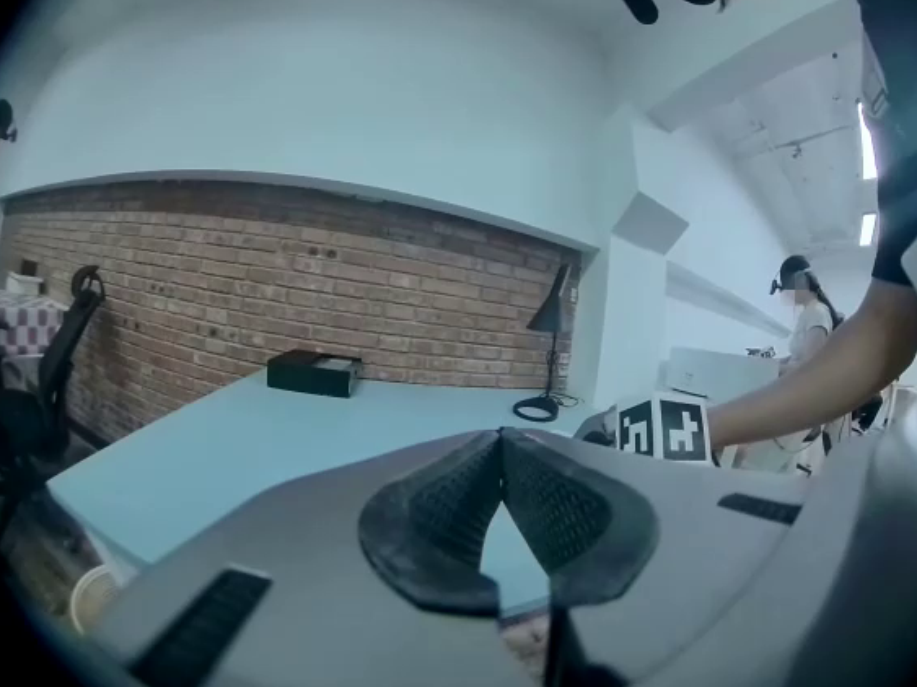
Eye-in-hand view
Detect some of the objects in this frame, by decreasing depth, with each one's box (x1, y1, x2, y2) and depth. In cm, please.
black desk lamp: [513, 265, 570, 423]; 76.9 cm
black box: [267, 350, 362, 397]; 59.2 cm

